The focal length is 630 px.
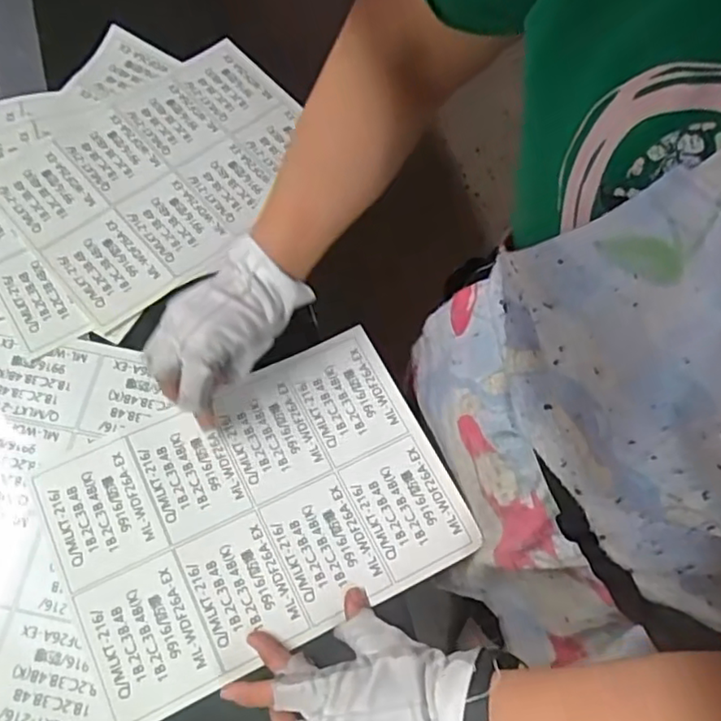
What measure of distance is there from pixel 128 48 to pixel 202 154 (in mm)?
153

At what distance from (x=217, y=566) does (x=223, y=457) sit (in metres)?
0.085

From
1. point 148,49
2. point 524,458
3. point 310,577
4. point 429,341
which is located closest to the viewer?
point 524,458

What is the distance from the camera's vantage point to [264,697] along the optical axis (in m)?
0.389

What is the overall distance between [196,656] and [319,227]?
317 mm

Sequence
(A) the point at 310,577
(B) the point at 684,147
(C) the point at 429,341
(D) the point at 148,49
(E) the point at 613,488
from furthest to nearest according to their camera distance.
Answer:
1. (D) the point at 148,49
2. (C) the point at 429,341
3. (A) the point at 310,577
4. (E) the point at 613,488
5. (B) the point at 684,147

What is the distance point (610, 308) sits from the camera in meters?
0.246

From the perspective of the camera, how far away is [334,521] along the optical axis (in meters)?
0.482

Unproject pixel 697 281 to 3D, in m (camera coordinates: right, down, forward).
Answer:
(0.110, -0.025, 0.218)

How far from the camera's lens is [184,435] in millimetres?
494

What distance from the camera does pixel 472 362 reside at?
16.93 inches

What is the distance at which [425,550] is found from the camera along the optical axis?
479 mm

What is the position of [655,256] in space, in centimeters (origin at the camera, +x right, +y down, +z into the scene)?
(9.9, -3.5, 22.5)

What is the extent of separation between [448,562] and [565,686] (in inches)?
6.03

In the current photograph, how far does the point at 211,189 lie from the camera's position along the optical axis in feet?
1.957

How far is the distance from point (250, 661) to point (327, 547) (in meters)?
0.098

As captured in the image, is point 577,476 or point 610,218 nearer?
point 610,218

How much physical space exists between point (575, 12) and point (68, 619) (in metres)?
0.461

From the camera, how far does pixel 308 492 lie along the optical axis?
0.489 metres

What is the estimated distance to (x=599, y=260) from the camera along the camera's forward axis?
0.242 m

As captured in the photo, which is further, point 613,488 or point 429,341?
point 429,341

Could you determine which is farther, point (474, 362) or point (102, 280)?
point (102, 280)

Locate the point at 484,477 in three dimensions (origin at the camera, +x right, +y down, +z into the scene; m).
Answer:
(0.085, 0.082, 0.438)
